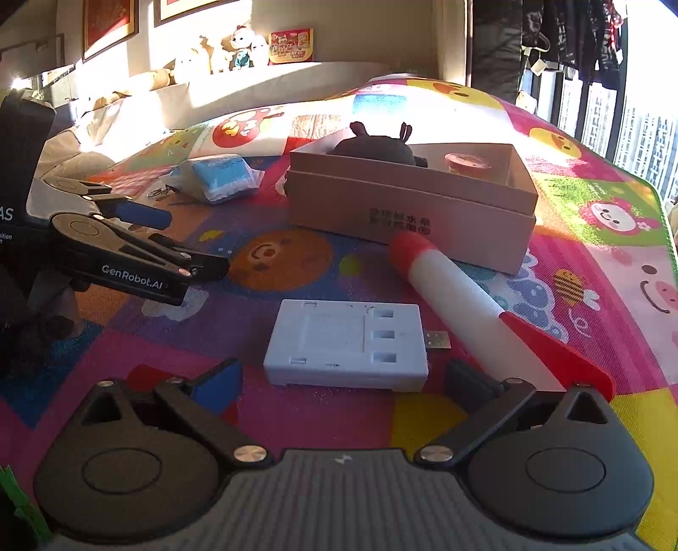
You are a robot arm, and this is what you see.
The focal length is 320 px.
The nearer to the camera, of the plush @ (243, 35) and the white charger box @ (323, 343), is the white charger box.
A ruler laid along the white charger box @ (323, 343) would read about 3.0 in.
